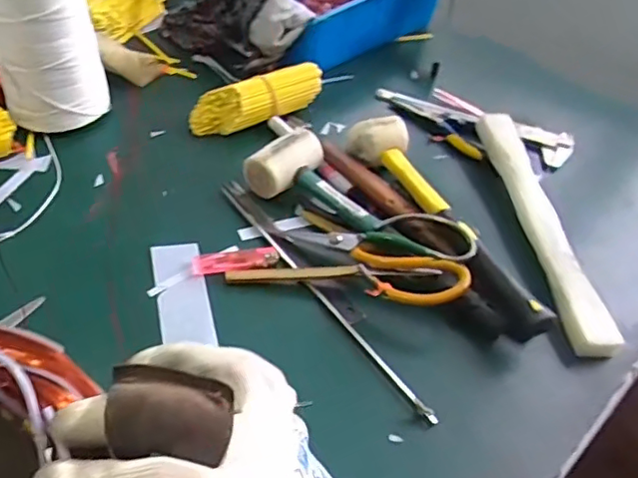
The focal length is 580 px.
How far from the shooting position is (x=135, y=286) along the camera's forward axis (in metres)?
0.50

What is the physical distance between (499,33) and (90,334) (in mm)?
1503

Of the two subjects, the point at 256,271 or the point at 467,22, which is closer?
the point at 256,271

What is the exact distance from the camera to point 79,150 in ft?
2.04

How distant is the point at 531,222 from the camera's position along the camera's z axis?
604mm

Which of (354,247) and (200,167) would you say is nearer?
(354,247)

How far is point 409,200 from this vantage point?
0.60 metres

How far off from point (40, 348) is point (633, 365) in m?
0.48

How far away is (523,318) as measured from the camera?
19.63 inches

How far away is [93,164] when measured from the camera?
606mm

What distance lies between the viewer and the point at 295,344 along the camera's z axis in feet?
1.57

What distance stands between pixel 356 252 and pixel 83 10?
0.39m

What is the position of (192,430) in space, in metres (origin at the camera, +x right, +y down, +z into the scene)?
(-0.045, 0.069, 0.201)

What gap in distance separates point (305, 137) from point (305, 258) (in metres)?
0.14

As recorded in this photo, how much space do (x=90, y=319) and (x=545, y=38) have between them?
1465mm

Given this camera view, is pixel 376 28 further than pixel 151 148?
Yes

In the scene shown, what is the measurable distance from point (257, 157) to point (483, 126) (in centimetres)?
27.4

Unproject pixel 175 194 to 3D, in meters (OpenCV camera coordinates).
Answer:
(-0.150, -0.047, 0.592)

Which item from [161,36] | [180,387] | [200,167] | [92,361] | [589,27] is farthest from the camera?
[589,27]

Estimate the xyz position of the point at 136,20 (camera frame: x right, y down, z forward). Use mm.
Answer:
(-272, -323, 844)

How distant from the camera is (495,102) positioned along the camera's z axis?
0.97 metres

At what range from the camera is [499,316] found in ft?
1.67

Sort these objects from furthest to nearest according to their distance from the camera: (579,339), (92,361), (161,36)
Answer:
1. (161,36)
2. (579,339)
3. (92,361)
